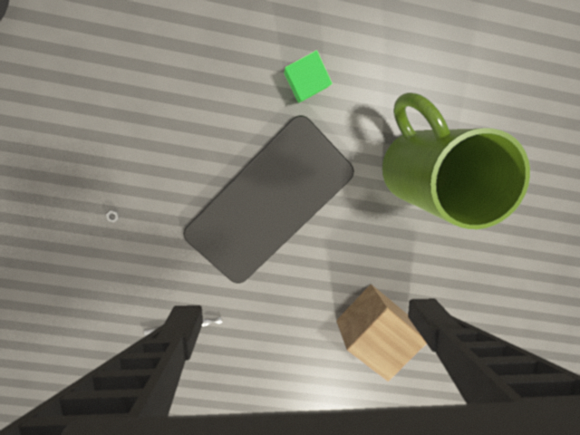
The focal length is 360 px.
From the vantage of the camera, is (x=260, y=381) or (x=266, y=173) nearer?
(x=266, y=173)

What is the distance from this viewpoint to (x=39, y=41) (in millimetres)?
294

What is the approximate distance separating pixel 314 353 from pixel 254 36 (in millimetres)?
308

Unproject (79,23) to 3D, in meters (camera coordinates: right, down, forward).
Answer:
(-0.172, -0.158, 0.292)

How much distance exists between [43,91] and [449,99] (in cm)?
35.2

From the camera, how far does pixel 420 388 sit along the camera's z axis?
391 millimetres

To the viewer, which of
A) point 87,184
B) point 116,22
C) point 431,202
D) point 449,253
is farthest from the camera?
point 449,253

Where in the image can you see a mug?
[464,175]

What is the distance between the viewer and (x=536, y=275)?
0.368 metres

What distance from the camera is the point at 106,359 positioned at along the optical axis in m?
0.362

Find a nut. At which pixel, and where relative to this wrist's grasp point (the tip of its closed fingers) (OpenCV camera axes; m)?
(110, 217), offset (-0.170, -0.033, 0.204)

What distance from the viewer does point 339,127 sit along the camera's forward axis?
1.060 ft

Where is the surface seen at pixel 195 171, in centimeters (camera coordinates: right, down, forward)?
(-8.6, -4.1, 32.5)

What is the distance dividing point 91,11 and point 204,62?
0.317ft

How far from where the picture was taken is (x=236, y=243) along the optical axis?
334 millimetres

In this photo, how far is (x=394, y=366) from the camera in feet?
1.057

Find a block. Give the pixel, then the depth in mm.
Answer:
[307, 76], 285 mm

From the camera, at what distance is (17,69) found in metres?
0.297

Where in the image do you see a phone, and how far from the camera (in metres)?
[269,200], 0.326 metres

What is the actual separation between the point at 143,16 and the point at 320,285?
284mm
